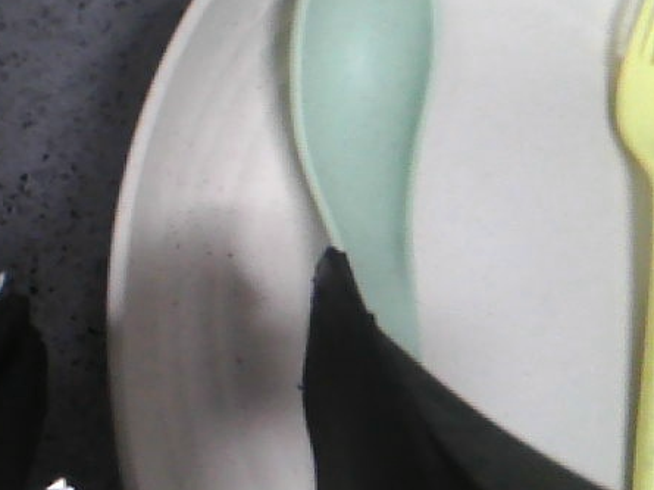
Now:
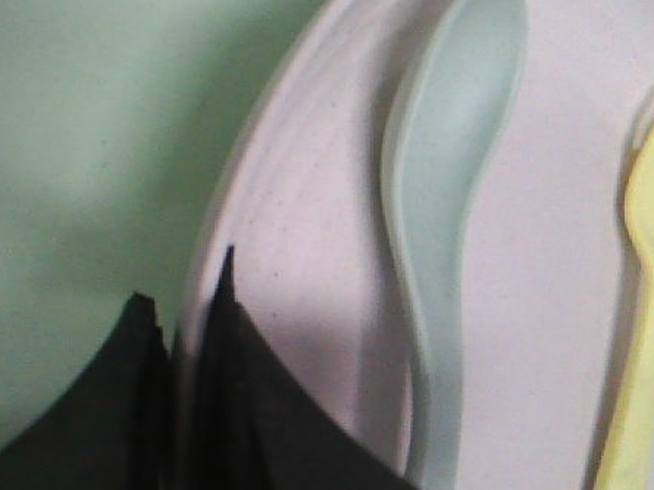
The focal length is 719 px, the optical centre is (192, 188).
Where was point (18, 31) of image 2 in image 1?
out of view
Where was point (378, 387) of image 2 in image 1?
out of view
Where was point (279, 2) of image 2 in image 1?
out of view
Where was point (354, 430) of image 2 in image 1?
out of view
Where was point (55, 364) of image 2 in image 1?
out of view
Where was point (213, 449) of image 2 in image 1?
on the gripper
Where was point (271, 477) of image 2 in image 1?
on the gripper
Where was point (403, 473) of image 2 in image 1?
out of view
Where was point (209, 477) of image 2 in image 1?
on the gripper
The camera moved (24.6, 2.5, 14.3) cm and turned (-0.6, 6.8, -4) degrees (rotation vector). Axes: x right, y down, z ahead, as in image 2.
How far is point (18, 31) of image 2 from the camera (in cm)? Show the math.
Same point in image 1: out of view, so can't triangulate
Depth by eye ~ 13.7 cm
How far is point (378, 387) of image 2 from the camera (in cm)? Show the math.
Same point in image 1: out of view, so can't triangulate
Depth by eye ~ 16.2 cm
